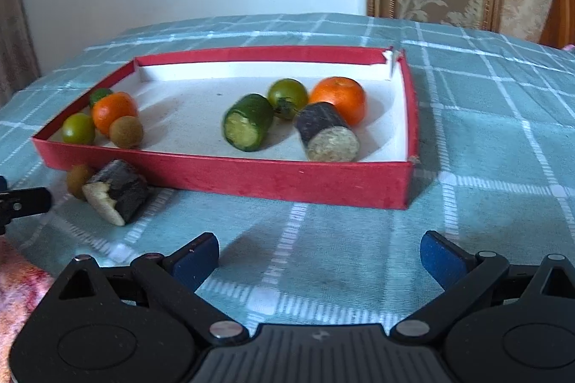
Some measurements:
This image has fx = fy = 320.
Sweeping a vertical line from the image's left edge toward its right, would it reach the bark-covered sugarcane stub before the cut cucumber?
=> yes
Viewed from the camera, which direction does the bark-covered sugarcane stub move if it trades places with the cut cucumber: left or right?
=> right
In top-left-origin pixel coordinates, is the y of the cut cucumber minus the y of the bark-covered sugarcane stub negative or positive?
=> negative
